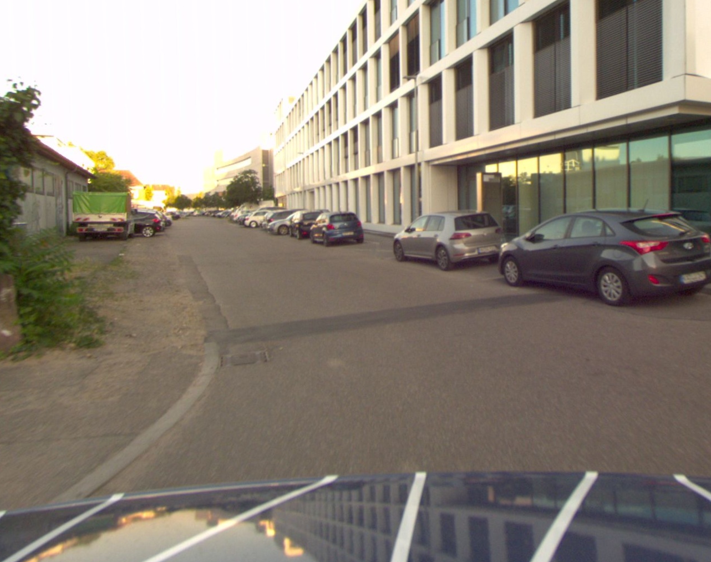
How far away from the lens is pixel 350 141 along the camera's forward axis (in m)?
34.1

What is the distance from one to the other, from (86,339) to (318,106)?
42842 millimetres

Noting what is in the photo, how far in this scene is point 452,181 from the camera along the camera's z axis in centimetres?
2151

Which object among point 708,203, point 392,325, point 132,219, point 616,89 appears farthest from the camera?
point 708,203

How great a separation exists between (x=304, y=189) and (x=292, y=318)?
1897 inches

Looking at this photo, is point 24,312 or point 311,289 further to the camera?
point 311,289

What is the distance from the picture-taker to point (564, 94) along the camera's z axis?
40.3 feet

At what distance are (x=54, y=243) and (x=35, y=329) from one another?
1.01m

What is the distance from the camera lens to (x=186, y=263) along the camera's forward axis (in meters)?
16.8

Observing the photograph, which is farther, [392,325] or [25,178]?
[392,325]

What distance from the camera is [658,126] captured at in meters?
10.5

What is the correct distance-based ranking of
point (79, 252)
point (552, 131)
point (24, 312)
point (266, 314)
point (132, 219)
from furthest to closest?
point (132, 219)
point (79, 252)
point (552, 131)
point (266, 314)
point (24, 312)

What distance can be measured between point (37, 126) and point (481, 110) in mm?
13722

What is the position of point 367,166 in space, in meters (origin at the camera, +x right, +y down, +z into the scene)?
(0.98, -7.33, 31.67)

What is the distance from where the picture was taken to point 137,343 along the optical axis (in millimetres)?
7141

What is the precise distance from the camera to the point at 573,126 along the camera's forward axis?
11.6 m

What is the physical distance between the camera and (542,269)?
28.9 ft

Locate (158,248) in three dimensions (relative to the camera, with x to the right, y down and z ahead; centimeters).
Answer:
(-799, -148, 2246)

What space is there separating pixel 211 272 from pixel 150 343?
307 inches

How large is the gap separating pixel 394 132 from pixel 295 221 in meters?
7.31

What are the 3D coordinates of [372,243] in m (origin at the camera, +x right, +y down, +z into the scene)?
(0.93, -1.66, 22.01)

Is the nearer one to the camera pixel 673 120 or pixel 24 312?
pixel 24 312

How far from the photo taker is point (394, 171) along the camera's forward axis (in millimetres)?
26626
